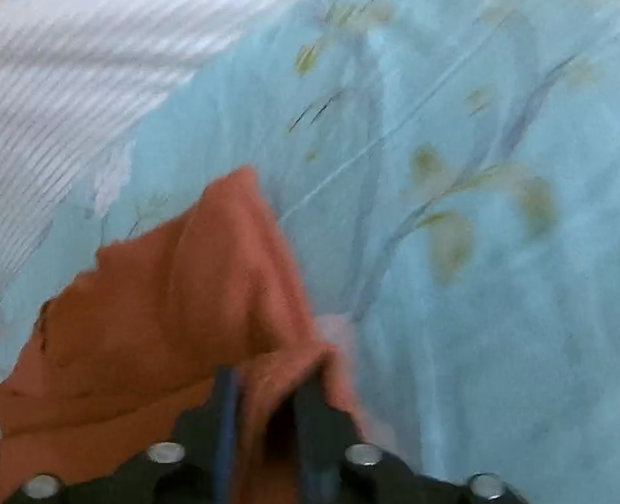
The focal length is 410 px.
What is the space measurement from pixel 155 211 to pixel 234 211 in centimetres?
14.0

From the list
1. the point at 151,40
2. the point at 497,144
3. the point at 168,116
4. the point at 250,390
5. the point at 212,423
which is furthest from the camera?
the point at 168,116

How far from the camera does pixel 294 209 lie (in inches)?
7.66

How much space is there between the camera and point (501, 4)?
0.145 meters

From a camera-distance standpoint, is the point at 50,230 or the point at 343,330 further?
the point at 50,230

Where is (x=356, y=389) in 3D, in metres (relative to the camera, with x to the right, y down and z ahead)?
(0.018, 0.050, 0.144)

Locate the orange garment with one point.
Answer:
(159, 298)

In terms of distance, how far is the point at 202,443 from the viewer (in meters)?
0.079

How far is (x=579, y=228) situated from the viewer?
105 mm

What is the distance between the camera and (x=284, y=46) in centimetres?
25.0

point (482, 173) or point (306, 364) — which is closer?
point (306, 364)

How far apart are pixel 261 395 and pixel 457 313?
0.221ft

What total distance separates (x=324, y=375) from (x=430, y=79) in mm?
129

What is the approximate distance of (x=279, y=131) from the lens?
0.732 ft

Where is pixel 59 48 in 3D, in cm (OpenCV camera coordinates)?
(-20.1, -17.4, 26.2)

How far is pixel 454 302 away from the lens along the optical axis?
128mm

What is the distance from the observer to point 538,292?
0.109m

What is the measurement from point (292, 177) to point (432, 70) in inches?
3.43
